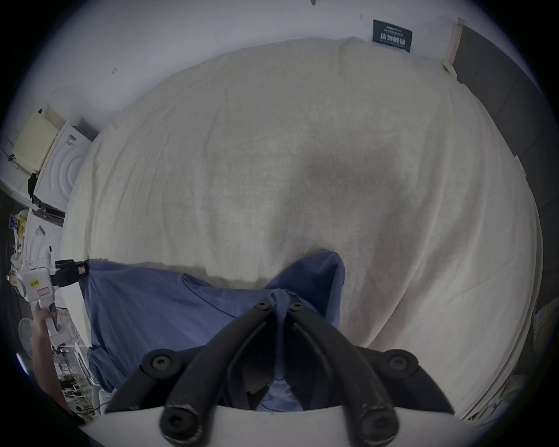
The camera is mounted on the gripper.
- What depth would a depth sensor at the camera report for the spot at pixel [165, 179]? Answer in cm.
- Approximately 21 cm.
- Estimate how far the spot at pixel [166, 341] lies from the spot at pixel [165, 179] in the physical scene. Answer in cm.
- Straight line: 23 cm.
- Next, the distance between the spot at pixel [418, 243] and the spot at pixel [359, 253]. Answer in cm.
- approx 6 cm
